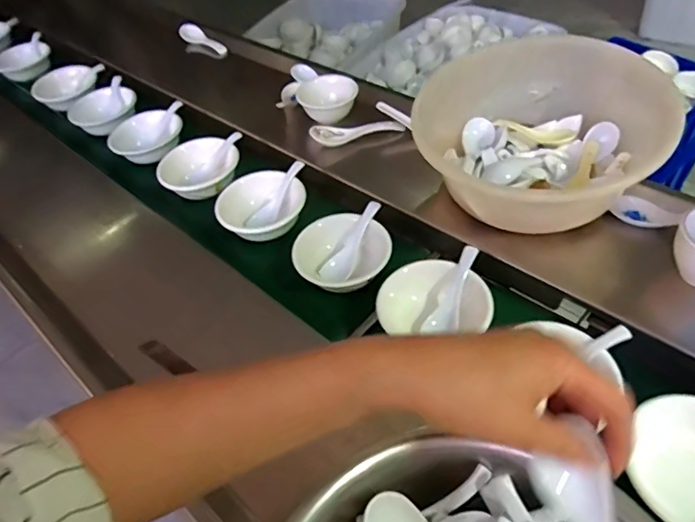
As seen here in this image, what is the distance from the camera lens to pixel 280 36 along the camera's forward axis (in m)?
2.344

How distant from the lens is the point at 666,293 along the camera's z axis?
0.540 metres

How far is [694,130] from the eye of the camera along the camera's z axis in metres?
1.564

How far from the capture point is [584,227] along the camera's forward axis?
58.0 centimetres

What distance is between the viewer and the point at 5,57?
1202mm

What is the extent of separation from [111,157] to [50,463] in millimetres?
818

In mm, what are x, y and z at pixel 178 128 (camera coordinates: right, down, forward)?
(-276, -216, 845)

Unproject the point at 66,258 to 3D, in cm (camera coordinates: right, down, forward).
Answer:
(-77.4, -0.7, 143.1)

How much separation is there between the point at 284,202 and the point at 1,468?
1.569 feet

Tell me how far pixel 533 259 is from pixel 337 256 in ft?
0.741

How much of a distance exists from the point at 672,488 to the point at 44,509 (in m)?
0.444

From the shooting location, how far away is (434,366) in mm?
254

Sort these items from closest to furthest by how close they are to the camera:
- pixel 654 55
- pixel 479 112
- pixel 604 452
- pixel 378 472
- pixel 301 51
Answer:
1. pixel 604 452
2. pixel 378 472
3. pixel 479 112
4. pixel 654 55
5. pixel 301 51

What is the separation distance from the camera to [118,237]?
1.437m

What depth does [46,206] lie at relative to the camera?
4.106 ft

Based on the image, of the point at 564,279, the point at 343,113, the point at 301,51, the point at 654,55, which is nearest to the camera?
the point at 564,279

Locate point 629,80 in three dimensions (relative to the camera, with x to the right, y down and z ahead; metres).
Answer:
(0.305, -0.196, 0.561)

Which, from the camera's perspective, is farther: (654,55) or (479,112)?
(654,55)

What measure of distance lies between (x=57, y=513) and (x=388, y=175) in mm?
623

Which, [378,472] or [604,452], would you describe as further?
[378,472]

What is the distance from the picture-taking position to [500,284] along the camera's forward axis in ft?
2.004

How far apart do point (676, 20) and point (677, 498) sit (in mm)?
2554

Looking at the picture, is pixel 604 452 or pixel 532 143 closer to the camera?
pixel 604 452
